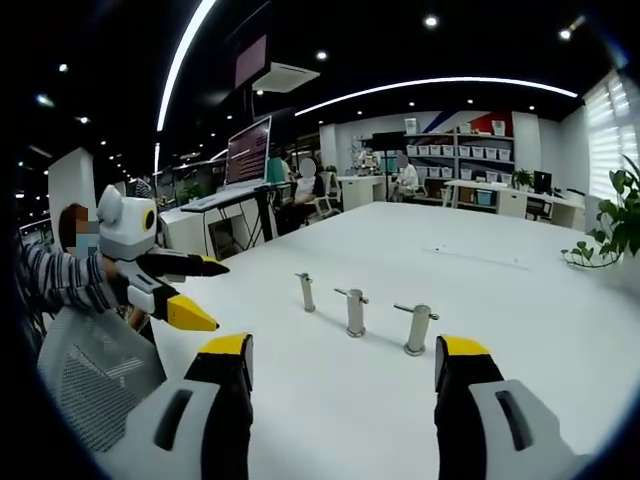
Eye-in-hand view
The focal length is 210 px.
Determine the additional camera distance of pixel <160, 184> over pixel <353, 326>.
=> about 283.5 centimeters
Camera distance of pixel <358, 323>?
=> about 25.5 centimeters
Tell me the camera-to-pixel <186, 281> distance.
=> about 43.2 centimeters
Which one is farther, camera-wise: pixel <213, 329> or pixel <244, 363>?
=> pixel <213, 329>
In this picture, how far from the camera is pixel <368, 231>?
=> about 68.9 centimeters
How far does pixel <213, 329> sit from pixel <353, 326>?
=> about 17.1 centimeters
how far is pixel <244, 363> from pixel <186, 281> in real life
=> about 45.3 centimeters
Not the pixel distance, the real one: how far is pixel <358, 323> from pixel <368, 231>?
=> about 46.4 centimeters
